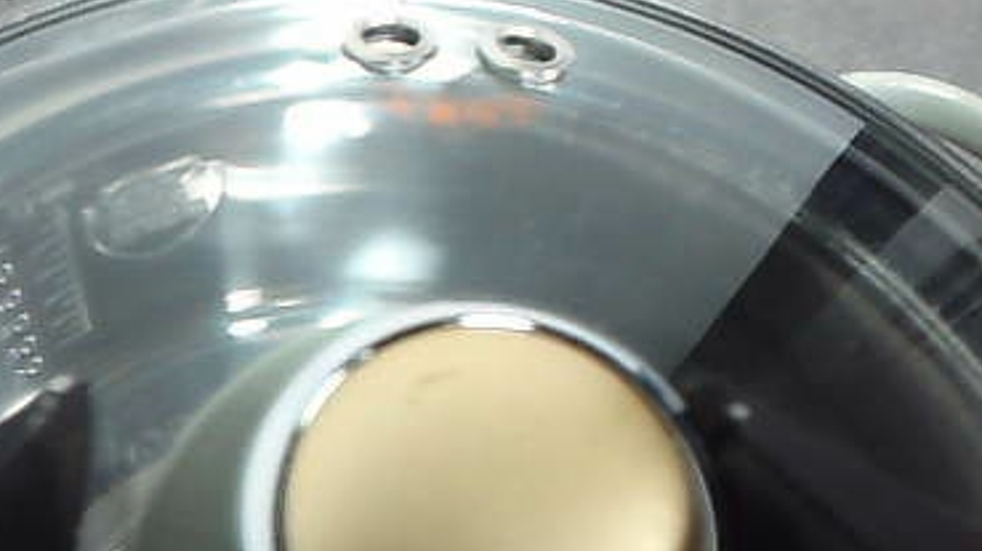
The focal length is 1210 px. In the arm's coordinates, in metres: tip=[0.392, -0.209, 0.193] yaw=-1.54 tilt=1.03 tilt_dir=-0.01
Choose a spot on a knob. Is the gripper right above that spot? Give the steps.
Knob: pixel (493, 541)
Going straight down, the gripper lands at: (384, 416)
Gap right in the picture ≈ 0.009 m
Gap up in the picture ≈ -0.020 m
Picture right, in the arm's axes = (cos(yaw), sin(yaw)) = (cos(-1.54), sin(-1.54)) = (0.031, -1.000)
Picture up, in the arm's axes = (-sin(yaw), cos(yaw)) = (1.000, 0.031)
Move = gap right × picture right + gap up × picture up = 0.009 × (0.031, -1.000) + (-0.020) × (1.000, 0.031) = (-0.020, -0.010) m
Target = tip + move = (0.392, -0.209) + (-0.020, -0.010) = (0.372, -0.219) m
Distance to move = √((-0.020)² + (-0.010)²) = 0.022 m
Lined up (within 0.02 m)? 0.022 ≥ 0.02, so no
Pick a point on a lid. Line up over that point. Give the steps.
Lid: pixel (179, 248)
Going straight down, the gripper lands at: (384, 416)
Gap right in the picture ≈ -0.032 m
Gap up in the picture ≈ 0.059 m
Picture right, in the arm's axes = (cos(yaw), sin(yaw)) = (cos(-1.54), sin(-1.54)) = (0.031, -1.000)
Picture up, in the arm's axes = (-sin(yaw), cos(yaw)) = (1.000, 0.031)
Move = gap right × picture right + gap up × picture up = -0.032 × (0.031, -1.000) + 0.059 × (1.000, 0.031) = (0.058, 0.034) m
Target = tip + move = (0.392, -0.209) + (0.058, 0.034) = (0.450, -0.175) m
Distance to move = √(0.058² + 0.034²) = 0.067 m
Lined up before the move (within 0.02 m)? 0.067 ≥ 0.02, so no
